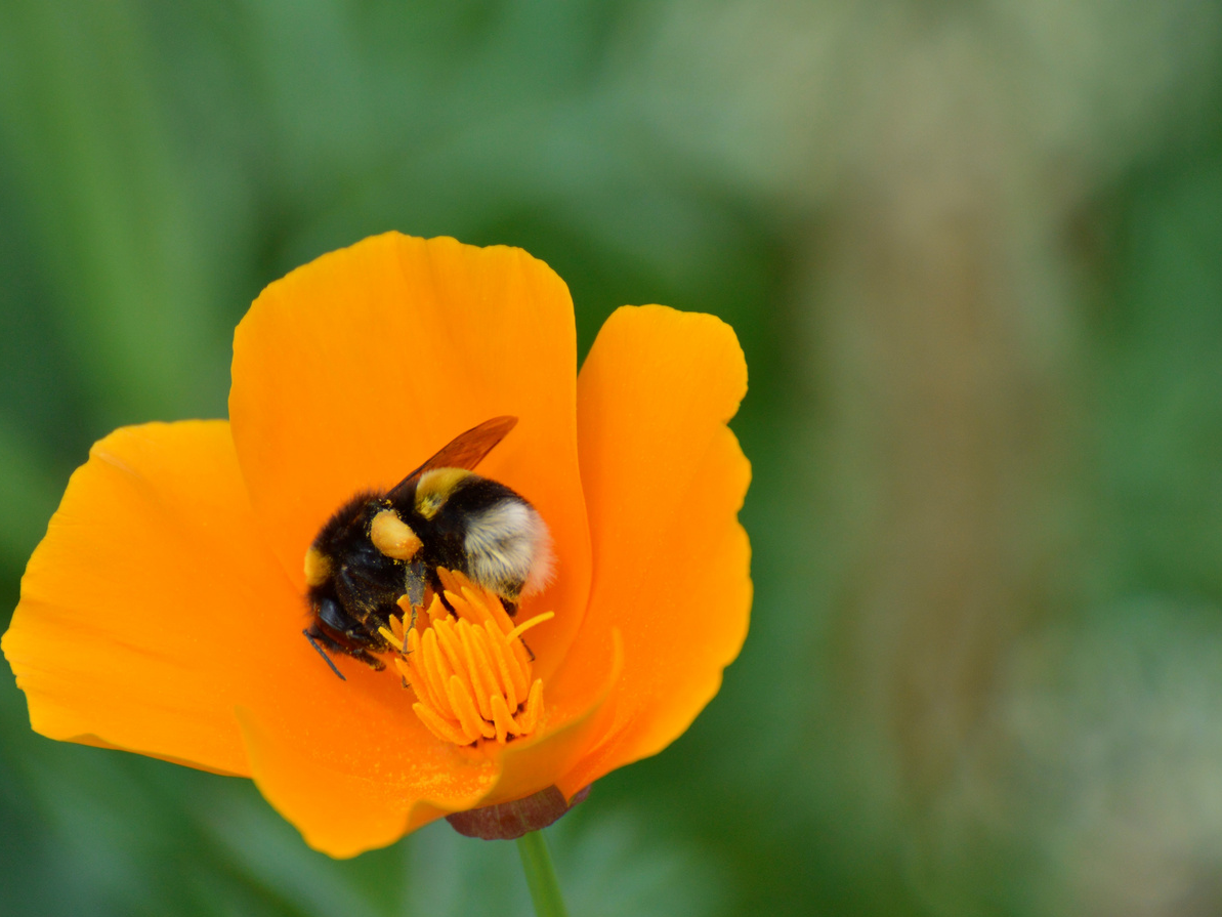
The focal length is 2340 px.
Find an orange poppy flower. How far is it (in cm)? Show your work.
Location: (364, 415)
Edge pixels: (14, 664), (738, 450)
Apparent size = √((738 - 14)² + (664 - 450)²) = 755 px
Actual size ≈ 4.8 cm
Depth = focal length · actual size / apparent size = 2340 · 4.8 / 755 = 14.9 cm
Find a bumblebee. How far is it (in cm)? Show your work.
Location: (420, 544)
Edge pixels: (304, 631), (513, 491)
Apparent size = √((513 - 304)² + (631 - 491)²) = 252 px
Actual size ≈ 1.7 cm
Depth = focal length · actual size / apparent size = 2340 · 1.7 / 252 = 15.8 cm
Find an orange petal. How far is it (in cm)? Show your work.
Location: (658, 527)
Edge pixels: (645, 756), (671, 309)
Apparent size = √((671 - 645)² + (756 - 309)²) = 448 px
Actual size ≈ 2.7 cm
Depth = focal length · actual size / apparent size = 2340 · 2.7 / 448 = 14.1 cm
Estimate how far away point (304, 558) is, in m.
0.158
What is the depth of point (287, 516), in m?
0.156
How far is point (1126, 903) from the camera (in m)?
0.225
